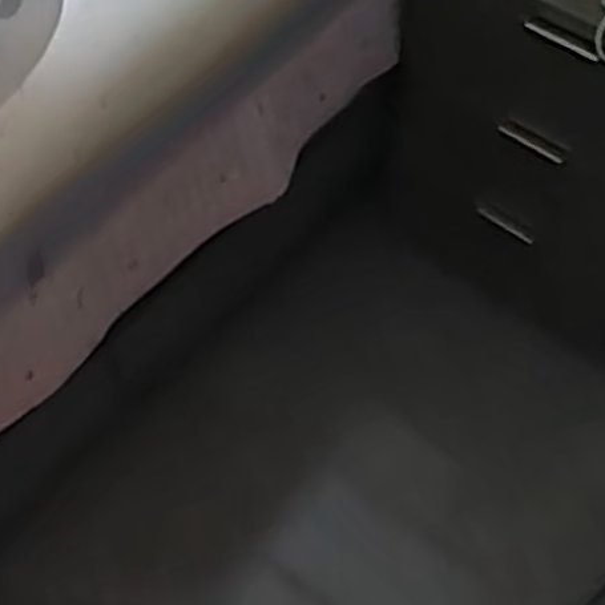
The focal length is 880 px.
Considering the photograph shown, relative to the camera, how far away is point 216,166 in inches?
43.16

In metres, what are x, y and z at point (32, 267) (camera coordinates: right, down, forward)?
(-0.273, -0.035, 0.872)

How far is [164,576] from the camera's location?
4.233 feet

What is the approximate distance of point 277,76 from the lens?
110.6 centimetres

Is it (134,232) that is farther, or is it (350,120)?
(350,120)

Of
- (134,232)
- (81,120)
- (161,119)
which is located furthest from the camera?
(134,232)

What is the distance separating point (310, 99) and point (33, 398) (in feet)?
1.739

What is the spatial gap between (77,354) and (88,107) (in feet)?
1.087

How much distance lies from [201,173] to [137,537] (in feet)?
1.848

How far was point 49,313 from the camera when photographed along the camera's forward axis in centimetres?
96.6

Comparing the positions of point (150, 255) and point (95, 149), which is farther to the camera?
point (150, 255)

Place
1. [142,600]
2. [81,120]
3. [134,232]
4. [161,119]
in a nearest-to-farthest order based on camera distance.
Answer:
[81,120]
[161,119]
[134,232]
[142,600]

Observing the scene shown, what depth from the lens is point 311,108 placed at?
1.184m

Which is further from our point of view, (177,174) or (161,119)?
(177,174)

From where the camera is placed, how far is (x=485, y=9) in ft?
4.192

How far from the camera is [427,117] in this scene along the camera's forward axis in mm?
1377

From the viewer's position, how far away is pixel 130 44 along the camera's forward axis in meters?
0.826

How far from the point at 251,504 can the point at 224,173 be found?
525 mm

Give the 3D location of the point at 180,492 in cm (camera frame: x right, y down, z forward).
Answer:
(-18.6, 28.9, 131.9)

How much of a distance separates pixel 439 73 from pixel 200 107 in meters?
0.522

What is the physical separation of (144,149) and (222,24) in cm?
15.0

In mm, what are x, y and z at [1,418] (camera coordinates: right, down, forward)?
(-345, 133, 985)

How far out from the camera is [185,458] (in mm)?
1344
